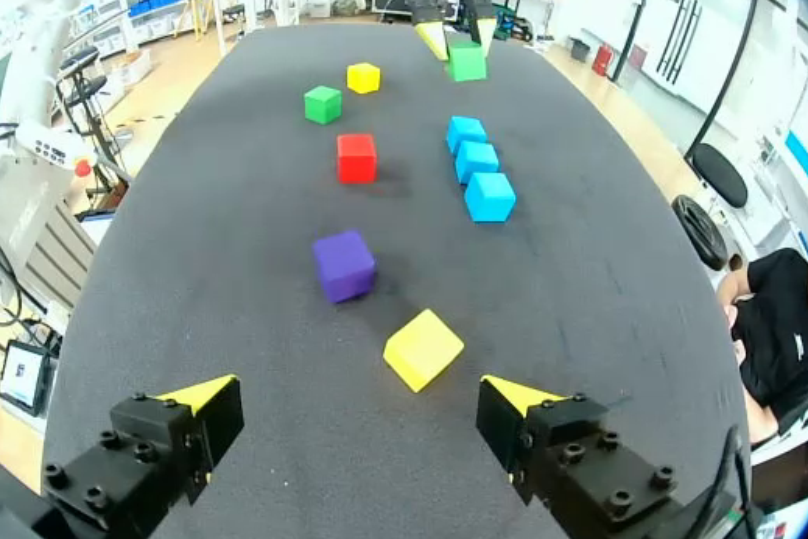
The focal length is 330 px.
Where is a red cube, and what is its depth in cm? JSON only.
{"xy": [355, 148], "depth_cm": 25.6}
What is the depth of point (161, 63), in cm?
240.8
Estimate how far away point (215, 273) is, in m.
0.218
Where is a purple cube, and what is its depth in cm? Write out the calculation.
Pixel: (346, 262)
Endpoints: (335, 235), (355, 295)
Size in the image = √((355 − 335)² + (295 − 235)²) = 63 px
True size ≈ 3.8 cm
Distance = focal length × true size ÷ size in the image = 330 × 3.8 ÷ 63 = 19.9 cm
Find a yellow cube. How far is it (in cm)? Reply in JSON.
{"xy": [425, 346], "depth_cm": 16.5}
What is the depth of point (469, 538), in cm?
13.0
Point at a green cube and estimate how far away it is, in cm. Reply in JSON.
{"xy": [321, 98], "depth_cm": 30.6}
